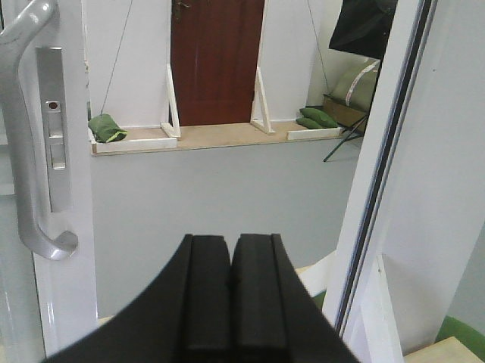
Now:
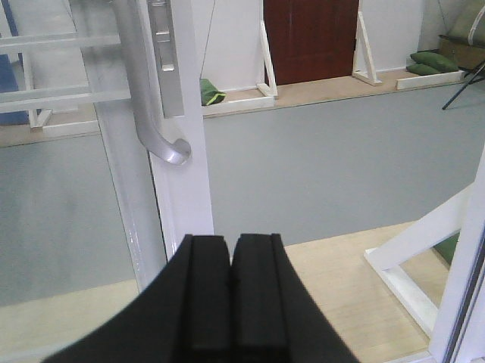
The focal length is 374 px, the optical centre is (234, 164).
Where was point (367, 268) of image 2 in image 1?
hidden
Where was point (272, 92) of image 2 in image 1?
[175, 133]
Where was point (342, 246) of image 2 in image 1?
hidden
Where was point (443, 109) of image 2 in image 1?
[324, 161]
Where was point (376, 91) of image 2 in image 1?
[270, 140]
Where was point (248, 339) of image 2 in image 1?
on the gripper
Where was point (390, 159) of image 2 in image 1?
[279, 207]
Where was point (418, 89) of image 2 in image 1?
[305, 141]
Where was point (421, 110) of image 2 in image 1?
[307, 160]
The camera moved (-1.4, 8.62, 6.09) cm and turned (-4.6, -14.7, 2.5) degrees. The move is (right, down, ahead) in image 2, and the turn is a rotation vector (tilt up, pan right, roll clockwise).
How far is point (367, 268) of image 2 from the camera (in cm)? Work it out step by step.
Same point in image 1: hidden, so can't triangulate
Estimated depth ≈ 127.6 cm
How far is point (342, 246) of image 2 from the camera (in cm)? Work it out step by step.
Same point in image 1: hidden, so can't triangulate
Estimated depth ≈ 138.4 cm
